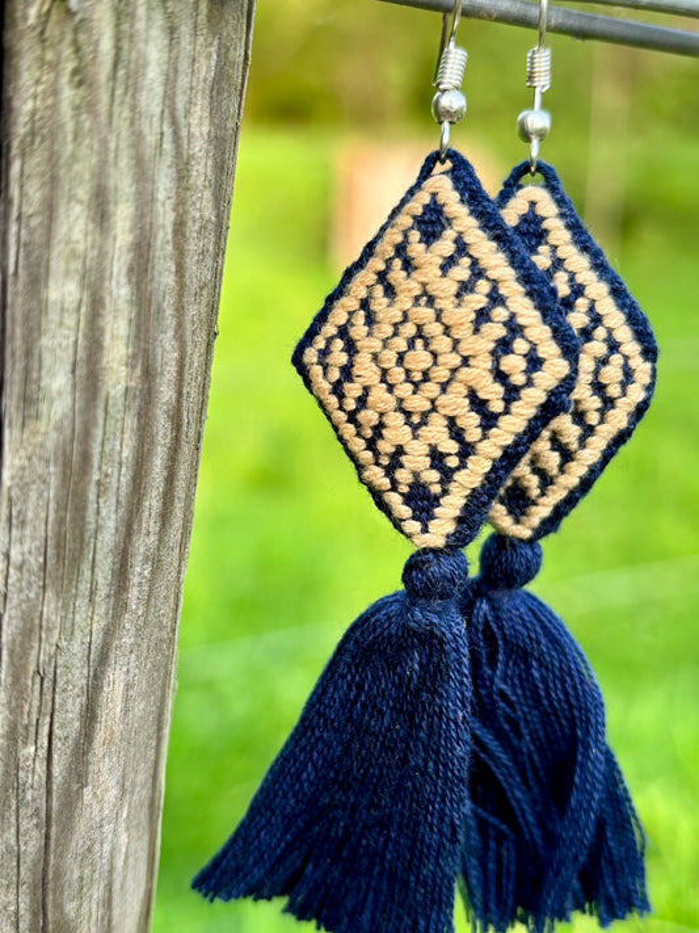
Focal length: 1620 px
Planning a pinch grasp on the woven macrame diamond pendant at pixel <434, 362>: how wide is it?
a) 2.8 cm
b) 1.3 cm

a

